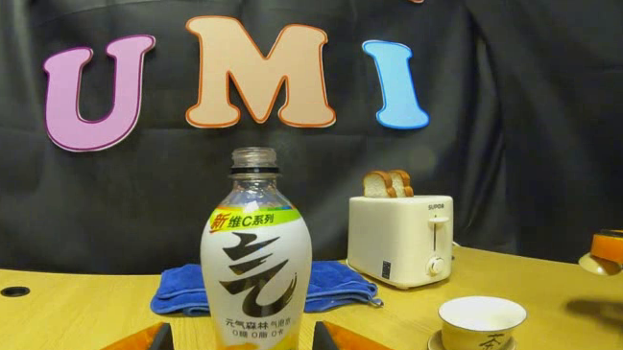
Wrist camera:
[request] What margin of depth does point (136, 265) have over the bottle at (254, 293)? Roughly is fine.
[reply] 476 millimeters
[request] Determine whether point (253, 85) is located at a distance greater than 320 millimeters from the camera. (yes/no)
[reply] yes
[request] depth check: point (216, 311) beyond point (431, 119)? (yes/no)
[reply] no
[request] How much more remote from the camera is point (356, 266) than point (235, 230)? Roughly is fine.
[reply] 466 millimeters
